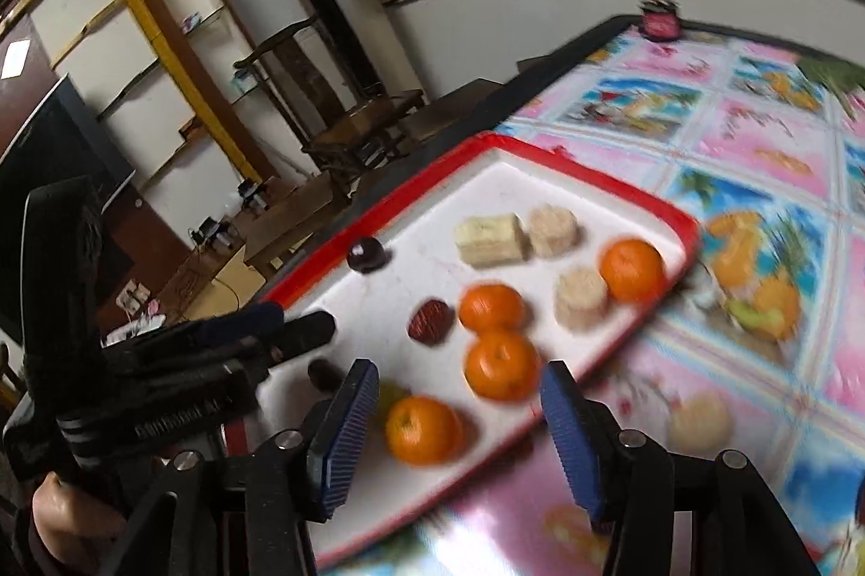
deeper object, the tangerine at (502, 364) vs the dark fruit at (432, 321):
The dark fruit.
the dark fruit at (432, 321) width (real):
1 inch.
